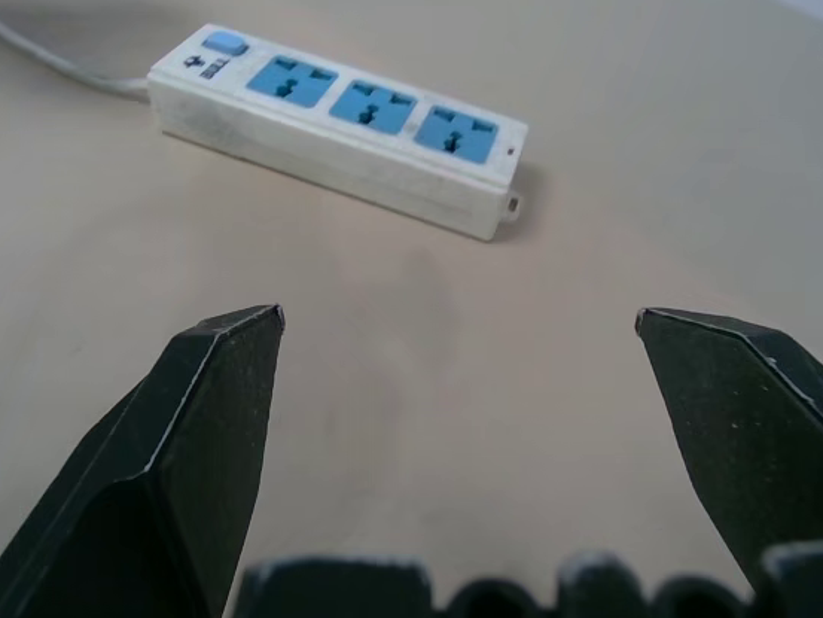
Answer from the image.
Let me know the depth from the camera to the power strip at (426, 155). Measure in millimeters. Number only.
261
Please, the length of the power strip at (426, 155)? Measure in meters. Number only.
0.172
